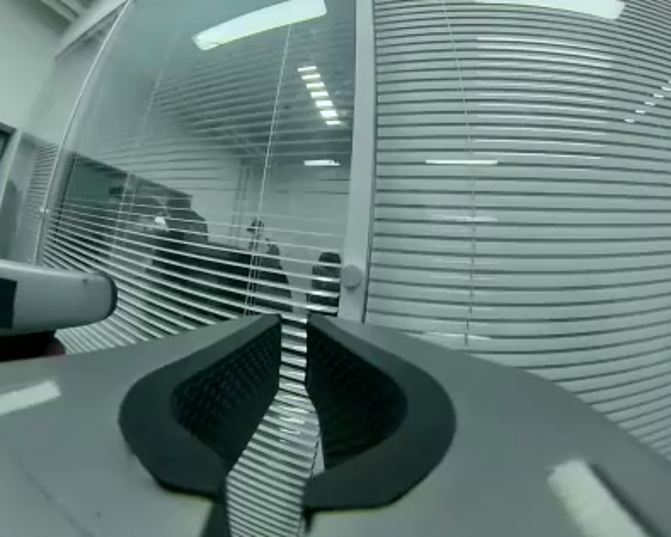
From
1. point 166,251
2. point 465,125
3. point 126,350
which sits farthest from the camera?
point 166,251

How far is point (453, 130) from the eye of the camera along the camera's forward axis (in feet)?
1.030

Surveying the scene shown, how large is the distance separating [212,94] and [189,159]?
0.150 m

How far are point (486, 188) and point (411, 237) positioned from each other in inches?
4.74

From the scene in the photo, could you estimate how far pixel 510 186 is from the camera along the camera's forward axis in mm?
302

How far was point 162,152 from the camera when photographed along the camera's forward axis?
439mm

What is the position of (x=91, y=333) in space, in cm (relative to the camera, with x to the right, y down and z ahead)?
(-58.7, 20.1, 48.9)

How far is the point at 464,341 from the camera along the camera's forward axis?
328mm

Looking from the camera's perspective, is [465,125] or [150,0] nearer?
[465,125]

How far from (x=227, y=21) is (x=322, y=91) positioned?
37.6 centimetres

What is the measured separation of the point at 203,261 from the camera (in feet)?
1.372

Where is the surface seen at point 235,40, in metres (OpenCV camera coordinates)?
(-0.215, -0.497, 0.394)

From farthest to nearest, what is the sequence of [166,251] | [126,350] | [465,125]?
[166,251] > [465,125] > [126,350]

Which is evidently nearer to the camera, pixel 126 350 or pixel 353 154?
pixel 126 350

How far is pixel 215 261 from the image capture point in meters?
0.413

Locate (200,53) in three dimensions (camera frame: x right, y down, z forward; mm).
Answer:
(-319, -497, 416)

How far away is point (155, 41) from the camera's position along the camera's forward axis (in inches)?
17.83

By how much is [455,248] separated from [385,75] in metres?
0.282

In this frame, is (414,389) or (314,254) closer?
(414,389)

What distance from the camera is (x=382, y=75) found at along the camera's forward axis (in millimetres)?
332

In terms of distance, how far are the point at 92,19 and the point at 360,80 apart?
1.759m

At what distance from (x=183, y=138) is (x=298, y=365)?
1.581ft

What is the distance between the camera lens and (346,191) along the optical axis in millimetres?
364
